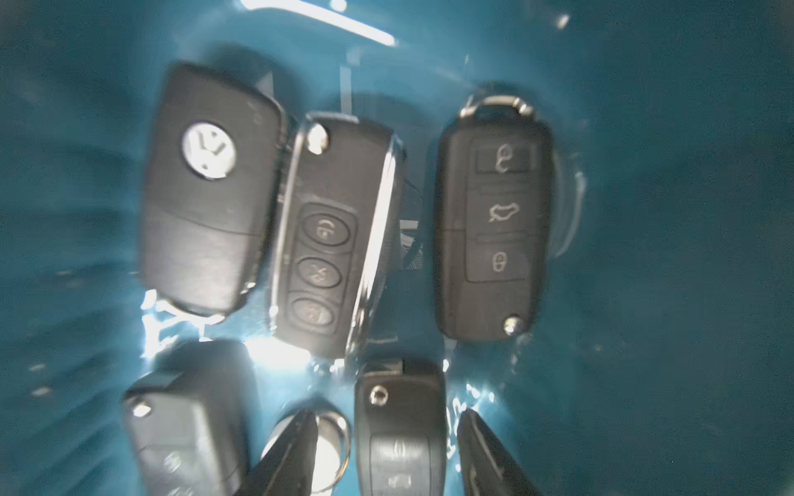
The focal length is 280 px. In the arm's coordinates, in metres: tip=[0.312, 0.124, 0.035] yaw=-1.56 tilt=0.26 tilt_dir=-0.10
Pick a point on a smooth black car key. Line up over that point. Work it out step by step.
Smooth black car key: pixel (402, 434)
Going straight down, the gripper lands at: (386, 414)
Gap right in the picture ≈ 0.006 m
Gap up in the picture ≈ -0.008 m
Picture right, in the arm's axes = (cos(yaw), sin(yaw)) = (cos(-1.56), sin(-1.56)) = (0.011, -1.000)
Picture up, in the arm's axes = (-sin(yaw), cos(yaw)) = (1.000, 0.011)
Move = gap right · picture right + gap up · picture up = 0.006 · (0.011, -1.000) + (-0.008) · (1.000, 0.011) = (-0.008, -0.006) m
Goal = tip + move = (0.312, 0.124) + (-0.008, -0.006) = (0.304, 0.118) m
Length of the move = √((-0.008)² + (-0.006)²) = 0.010 m
Already lined up (within 0.02 m)? 0.010 < 0.02, so yes
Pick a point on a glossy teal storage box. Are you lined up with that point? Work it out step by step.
Glossy teal storage box: pixel (687, 213)
Going straight down, the gripper lands at: (386, 414)
Gap right in the picture ≈ 0.070 m
Gap up in the picture ≈ 0.066 m
Picture right, in the arm's axes = (cos(yaw), sin(yaw)) = (cos(-1.56), sin(-1.56)) = (0.011, -1.000)
Picture up, in the arm's axes = (-sin(yaw), cos(yaw)) = (1.000, 0.011)
Move = gap right · picture right + gap up · picture up = 0.070 · (0.011, -1.000) + 0.066 · (1.000, 0.011) = (0.067, -0.069) m
Goal = tip + move = (0.312, 0.124) + (0.067, -0.069) = (0.379, 0.055) m
Length of the move = √(0.067² + (-0.069)²) = 0.096 m
Lined up (within 0.02 m)? 0.096 ≥ 0.02, so no
